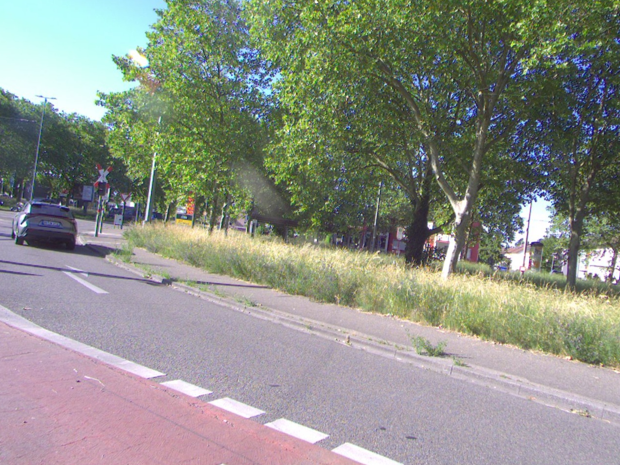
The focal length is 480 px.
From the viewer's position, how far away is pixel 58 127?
84728 mm

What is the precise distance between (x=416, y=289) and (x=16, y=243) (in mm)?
16201

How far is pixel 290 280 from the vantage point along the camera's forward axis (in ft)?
42.6

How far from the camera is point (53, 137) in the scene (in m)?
85.4

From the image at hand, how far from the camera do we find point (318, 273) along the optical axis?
12622 mm

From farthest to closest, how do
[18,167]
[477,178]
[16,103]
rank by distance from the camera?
[16,103]
[18,167]
[477,178]

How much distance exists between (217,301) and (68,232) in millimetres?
10157

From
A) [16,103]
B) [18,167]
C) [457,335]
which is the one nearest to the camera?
[457,335]

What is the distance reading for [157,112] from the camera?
2342 centimetres

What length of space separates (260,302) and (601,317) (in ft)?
22.4

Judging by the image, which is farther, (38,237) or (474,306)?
(38,237)

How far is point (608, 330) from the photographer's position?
757cm

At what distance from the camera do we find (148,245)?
75.4ft

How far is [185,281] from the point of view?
1290 centimetres

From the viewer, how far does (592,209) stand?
109 ft

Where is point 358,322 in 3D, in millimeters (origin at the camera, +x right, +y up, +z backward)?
(982, -1721, -9501)

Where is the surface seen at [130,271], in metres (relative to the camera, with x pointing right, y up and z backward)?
(-5.49, -1.18, -15.78)

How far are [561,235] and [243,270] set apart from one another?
42.9 meters

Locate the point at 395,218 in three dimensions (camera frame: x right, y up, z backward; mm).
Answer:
(11203, 1781, -61838)

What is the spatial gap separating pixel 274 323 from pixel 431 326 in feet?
10.4

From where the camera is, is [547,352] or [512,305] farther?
[512,305]

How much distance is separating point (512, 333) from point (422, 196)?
22.5m

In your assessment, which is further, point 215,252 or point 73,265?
point 215,252
